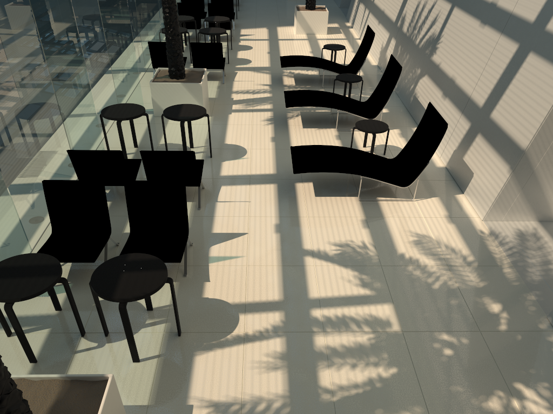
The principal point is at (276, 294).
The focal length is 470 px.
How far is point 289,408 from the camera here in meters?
4.14

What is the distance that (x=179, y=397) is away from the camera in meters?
4.21

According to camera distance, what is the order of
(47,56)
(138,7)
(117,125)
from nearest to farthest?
(47,56), (117,125), (138,7)

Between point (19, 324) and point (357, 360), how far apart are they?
122 inches

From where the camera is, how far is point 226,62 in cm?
1239

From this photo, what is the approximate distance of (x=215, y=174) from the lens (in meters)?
7.52

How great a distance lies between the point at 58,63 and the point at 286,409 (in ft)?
18.0

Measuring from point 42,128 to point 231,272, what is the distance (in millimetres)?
3200

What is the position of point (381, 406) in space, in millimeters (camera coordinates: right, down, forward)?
(933, 994, 4181)

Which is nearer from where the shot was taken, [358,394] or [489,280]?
[358,394]

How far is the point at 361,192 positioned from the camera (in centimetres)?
716

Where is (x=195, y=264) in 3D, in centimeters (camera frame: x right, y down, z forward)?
(-98, -36, 571)

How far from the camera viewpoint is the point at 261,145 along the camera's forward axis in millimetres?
8418

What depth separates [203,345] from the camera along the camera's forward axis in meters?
4.69

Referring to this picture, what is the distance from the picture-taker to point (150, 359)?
14.9ft

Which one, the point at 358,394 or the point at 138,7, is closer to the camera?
the point at 358,394

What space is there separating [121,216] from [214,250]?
5.09ft

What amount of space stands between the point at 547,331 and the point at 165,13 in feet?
26.9

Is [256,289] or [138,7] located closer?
[256,289]

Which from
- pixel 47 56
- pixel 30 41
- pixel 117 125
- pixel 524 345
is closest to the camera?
pixel 524 345

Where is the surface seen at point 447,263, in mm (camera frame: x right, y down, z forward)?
(2111, -379, 5816)

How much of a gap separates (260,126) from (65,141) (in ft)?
12.1

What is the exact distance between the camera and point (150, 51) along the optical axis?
10.6m
